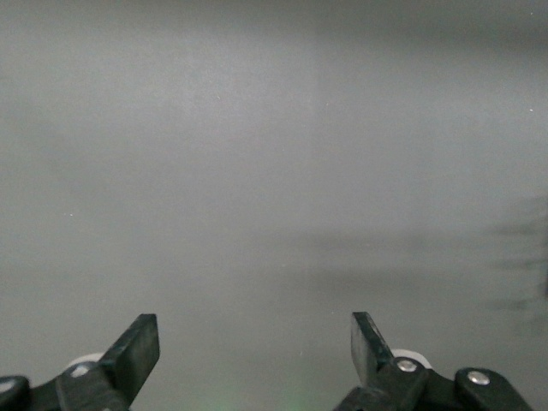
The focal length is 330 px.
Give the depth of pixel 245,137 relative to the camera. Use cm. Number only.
57.1
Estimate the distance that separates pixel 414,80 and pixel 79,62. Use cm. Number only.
56.2
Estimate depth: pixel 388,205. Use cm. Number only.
59.3
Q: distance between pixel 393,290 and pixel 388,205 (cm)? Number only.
16.5
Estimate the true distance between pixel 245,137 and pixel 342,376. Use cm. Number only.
49.9
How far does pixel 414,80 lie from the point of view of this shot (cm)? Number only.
55.4
